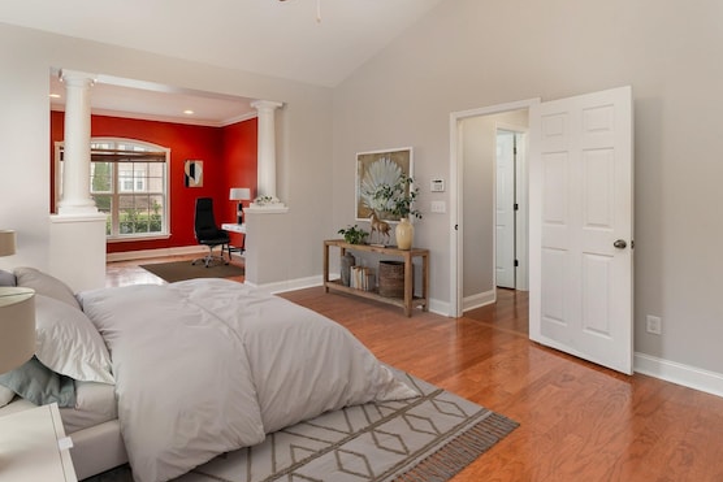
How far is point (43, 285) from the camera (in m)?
2.230
